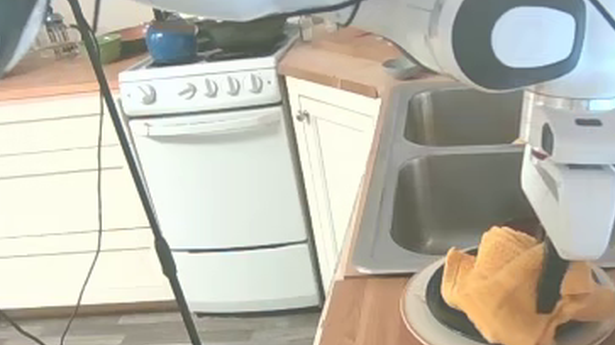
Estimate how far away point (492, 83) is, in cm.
51.7
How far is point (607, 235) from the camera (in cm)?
54.0
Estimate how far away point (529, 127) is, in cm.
58.3
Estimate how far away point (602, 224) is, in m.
0.54
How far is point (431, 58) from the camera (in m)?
0.56
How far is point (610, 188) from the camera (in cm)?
52.9
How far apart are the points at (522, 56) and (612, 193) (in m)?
0.13
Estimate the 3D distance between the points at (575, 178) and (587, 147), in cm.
2.5
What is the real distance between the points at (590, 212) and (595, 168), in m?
0.04
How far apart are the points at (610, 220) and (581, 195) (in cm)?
3.2
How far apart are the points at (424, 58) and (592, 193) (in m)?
0.19
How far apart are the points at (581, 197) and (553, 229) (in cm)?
5.7
